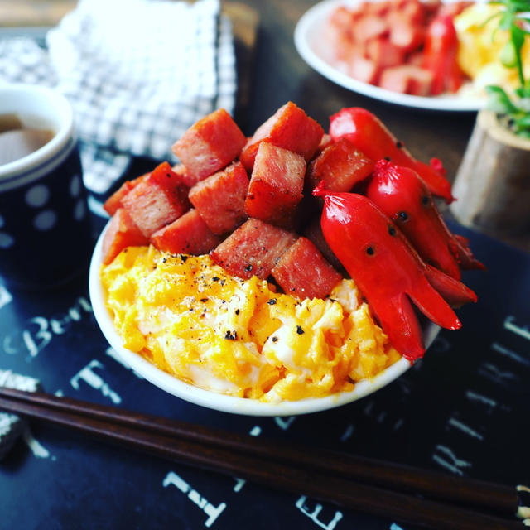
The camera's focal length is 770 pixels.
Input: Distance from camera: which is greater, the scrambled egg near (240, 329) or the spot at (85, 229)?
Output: The spot at (85, 229).
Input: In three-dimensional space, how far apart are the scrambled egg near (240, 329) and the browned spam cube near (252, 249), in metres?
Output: About 0.032 m.
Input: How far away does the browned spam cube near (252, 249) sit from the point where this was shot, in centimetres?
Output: About 28.3 cm.
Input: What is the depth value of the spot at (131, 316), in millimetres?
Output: About 279 mm.
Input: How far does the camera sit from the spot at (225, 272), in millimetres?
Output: About 287 mm.
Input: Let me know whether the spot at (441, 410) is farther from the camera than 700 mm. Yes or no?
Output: No.
